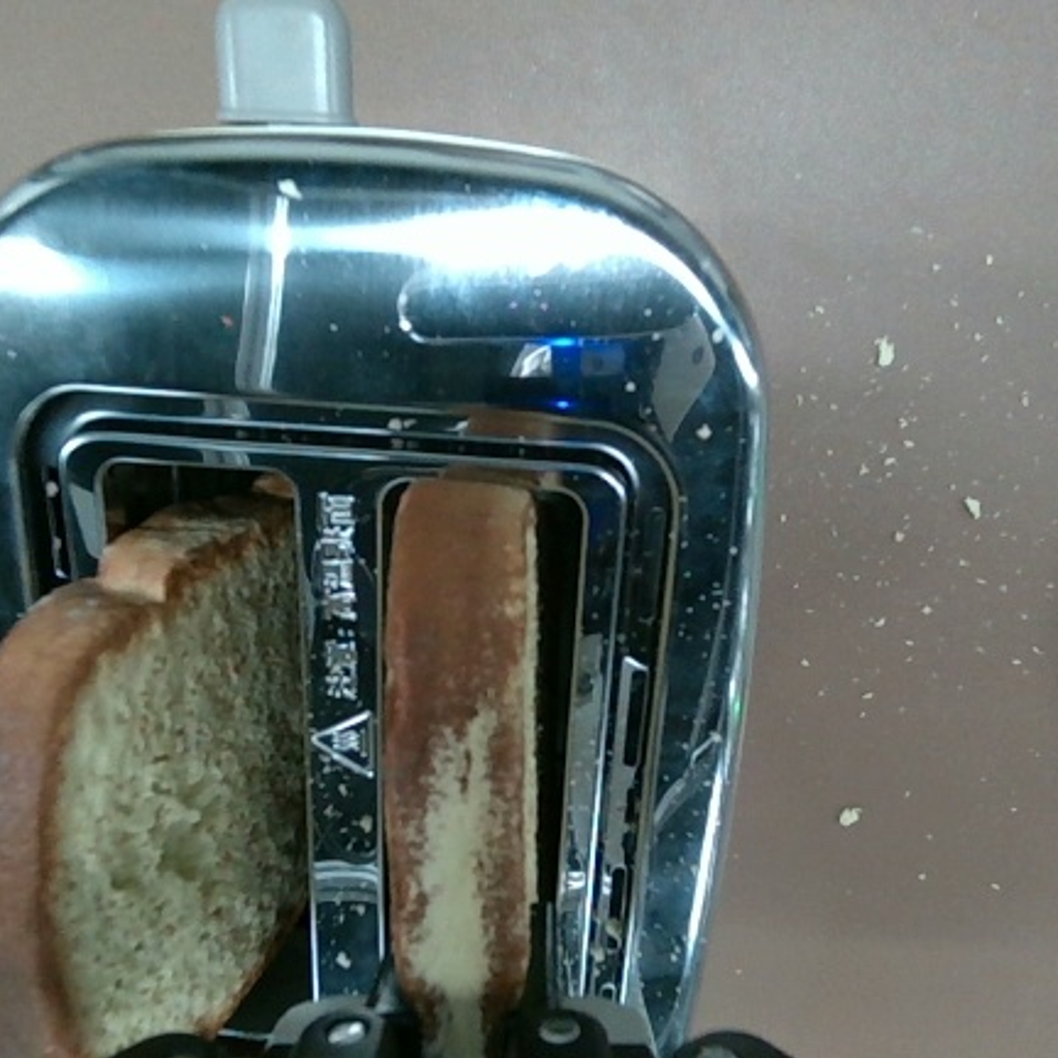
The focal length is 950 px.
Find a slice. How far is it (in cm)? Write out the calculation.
Pixel: (459, 765)
Edges: (384, 816), (534, 817)
Apparent span = sqrt((534 - 384)^2 + (817 - 816)^2) = 150 px
True span: about 2.0 cm
Distance from the camera = focal length * true span / apparent span = 950 * 2.0 / 150 = 12.7 cm
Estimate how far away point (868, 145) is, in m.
0.303
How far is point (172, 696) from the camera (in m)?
0.168
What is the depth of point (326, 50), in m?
0.190
